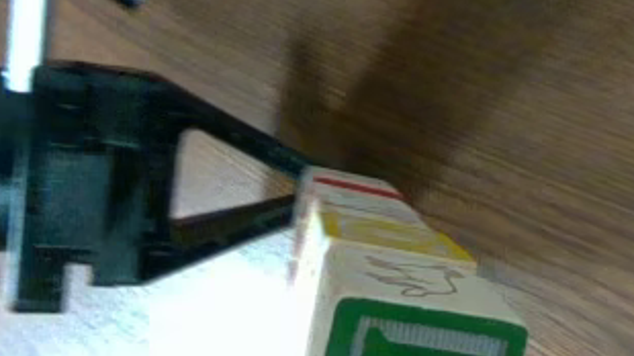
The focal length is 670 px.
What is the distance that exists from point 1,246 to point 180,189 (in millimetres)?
120

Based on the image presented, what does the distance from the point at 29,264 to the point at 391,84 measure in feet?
0.436

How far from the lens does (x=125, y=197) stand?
0.201 meters

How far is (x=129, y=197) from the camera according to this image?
201 mm

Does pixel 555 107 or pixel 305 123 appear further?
pixel 305 123

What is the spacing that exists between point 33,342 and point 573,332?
1.029 ft

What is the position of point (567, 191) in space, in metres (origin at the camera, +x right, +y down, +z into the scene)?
(0.079, 0.004, 0.200)

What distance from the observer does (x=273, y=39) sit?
287 millimetres

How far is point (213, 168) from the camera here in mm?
307

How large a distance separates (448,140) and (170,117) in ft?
0.303

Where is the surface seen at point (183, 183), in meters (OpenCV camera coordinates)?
(-0.061, 0.002, 0.321)

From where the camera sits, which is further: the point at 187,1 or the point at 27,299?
the point at 187,1

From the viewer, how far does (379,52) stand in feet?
0.823

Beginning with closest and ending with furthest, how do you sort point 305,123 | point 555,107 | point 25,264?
1. point 25,264
2. point 555,107
3. point 305,123

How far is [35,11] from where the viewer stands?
0.196 m

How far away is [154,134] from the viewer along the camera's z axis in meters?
0.209

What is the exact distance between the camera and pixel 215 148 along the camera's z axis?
0.307m

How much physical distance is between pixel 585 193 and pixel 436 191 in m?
0.053

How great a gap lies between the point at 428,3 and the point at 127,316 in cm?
21.4

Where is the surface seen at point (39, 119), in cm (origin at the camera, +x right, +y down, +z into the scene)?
(-6.9, -1.5, 17.9)

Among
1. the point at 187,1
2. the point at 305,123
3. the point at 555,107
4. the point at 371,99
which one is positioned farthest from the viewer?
the point at 187,1

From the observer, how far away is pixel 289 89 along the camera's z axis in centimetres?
28.0

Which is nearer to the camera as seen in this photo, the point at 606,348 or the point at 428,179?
the point at 606,348
